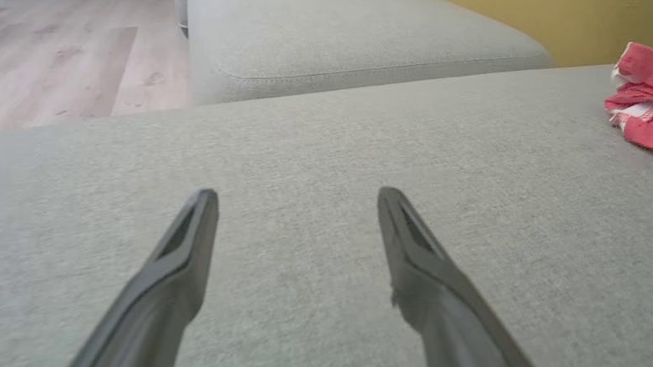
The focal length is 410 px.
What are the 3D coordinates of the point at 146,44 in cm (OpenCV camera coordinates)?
(-80.4, -62.3, 174.1)

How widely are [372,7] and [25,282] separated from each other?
69.9 cm

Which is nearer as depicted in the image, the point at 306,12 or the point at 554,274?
the point at 554,274

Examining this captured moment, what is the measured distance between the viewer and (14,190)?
0.221m

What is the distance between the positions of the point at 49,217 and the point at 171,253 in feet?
0.548

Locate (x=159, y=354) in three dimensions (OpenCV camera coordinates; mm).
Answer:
(-28, 29, 66)

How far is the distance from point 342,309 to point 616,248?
133mm

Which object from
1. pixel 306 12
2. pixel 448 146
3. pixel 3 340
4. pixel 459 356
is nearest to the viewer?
pixel 459 356

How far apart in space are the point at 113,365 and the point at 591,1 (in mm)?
796

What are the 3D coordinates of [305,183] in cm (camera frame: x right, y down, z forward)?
(-1.2, 0.0, 22.9)

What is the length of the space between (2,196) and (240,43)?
1.418ft

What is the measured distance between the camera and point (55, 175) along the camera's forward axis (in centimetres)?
23.5

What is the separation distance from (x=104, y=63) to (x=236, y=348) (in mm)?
1694

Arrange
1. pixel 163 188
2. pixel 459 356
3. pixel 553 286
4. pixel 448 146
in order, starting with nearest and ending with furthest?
pixel 459 356 < pixel 553 286 < pixel 163 188 < pixel 448 146

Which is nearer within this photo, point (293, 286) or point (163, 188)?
point (293, 286)

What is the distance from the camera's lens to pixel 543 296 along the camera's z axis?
17.1 centimetres

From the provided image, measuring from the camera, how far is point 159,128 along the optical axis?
0.300 meters

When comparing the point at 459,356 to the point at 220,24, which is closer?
the point at 459,356

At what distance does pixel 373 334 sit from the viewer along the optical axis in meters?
0.154

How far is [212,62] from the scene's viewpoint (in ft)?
1.906

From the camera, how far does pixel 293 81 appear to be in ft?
1.743

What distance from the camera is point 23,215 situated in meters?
0.201

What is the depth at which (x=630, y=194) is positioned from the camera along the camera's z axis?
0.753ft
